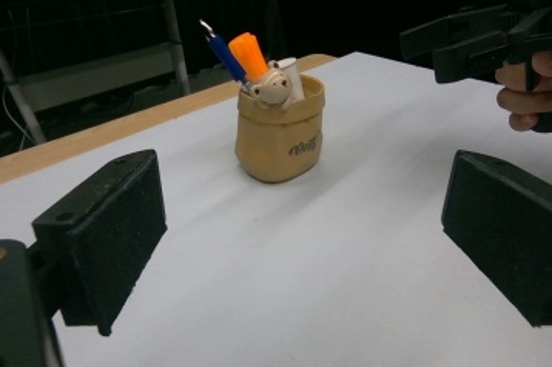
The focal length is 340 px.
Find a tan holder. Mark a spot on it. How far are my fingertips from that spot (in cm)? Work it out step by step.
Where the fingertips would meet: at (308, 188), depth ≈ 11.2 cm
Tan holder: at (279, 134), depth ≈ 28.3 cm
Forward = object depth - fingertip depth = 28.3 - 11.2 = 17.1 cm
Right of the fingertips ≈ -0.9 cm
Down from the fingertips ≈ -4.2 cm
Distance = √(forward² + right² + down²) = √(17.1² + (-0.9)² + (-4.2)²) = 17.6 cm
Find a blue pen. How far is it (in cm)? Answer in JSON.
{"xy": [218, 47], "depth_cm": 26.8}
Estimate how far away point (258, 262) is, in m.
0.238
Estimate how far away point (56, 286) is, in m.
0.063
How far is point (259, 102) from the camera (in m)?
0.268
